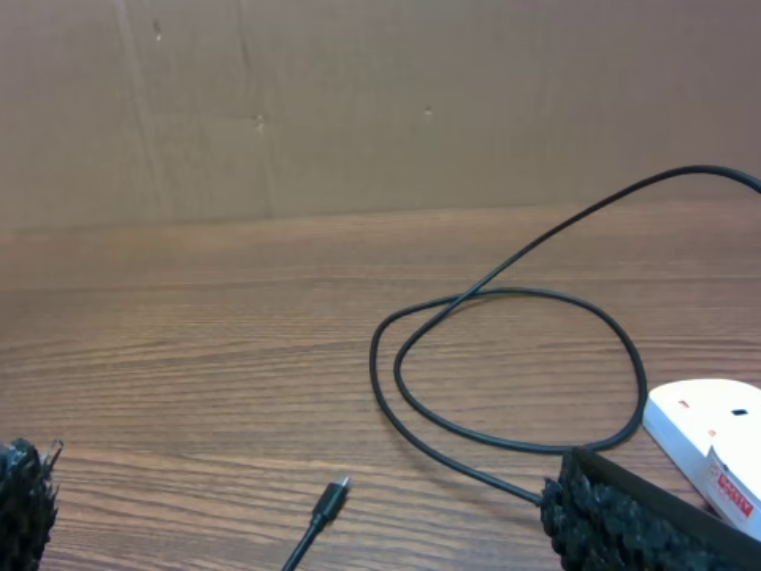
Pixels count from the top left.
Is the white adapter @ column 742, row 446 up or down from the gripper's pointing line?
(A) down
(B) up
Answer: A
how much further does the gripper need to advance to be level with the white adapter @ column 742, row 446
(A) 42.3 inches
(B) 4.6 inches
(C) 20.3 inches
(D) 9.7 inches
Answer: B
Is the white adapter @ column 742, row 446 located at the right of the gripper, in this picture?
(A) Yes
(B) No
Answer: A
